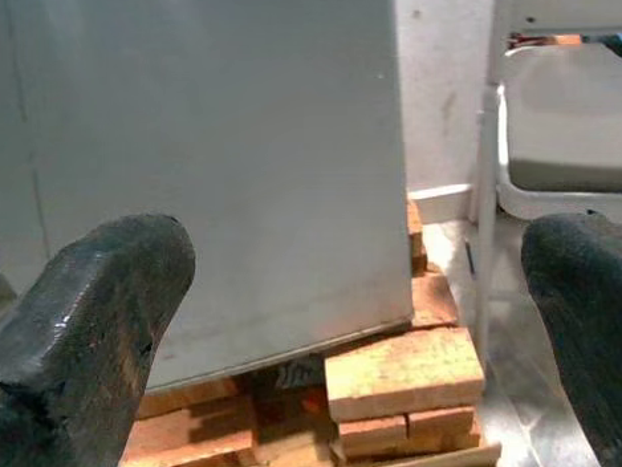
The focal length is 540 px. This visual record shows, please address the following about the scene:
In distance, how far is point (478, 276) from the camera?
2.678ft

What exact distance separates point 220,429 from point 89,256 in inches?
34.06

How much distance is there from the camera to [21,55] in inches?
16.87

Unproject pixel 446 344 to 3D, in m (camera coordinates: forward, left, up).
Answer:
(0.776, -0.193, -0.158)

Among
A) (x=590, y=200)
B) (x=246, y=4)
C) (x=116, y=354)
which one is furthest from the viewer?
(x=590, y=200)

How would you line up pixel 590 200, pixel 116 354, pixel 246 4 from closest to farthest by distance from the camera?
pixel 116 354 < pixel 246 4 < pixel 590 200

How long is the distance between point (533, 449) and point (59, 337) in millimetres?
935

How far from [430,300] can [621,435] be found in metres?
0.770

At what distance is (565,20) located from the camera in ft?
1.798

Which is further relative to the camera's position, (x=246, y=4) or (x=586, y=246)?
(x=246, y=4)

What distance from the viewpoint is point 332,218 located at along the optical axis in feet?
2.028

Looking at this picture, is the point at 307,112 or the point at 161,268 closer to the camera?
the point at 161,268

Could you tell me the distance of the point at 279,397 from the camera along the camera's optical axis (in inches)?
38.11

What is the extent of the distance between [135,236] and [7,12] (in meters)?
0.426

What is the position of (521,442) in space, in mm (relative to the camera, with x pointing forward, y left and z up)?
(862, -332, -329)

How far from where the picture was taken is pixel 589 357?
3.22 inches

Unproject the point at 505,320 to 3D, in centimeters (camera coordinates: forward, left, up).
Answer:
(102.3, -36.8, -16.4)

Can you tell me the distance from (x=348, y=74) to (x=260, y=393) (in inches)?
25.84

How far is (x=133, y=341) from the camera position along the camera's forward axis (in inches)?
3.12

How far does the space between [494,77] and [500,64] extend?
2.5 cm

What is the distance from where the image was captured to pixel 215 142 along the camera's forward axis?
0.519m

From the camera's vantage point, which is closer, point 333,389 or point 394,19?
point 394,19

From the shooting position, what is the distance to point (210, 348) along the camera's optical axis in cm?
71.8
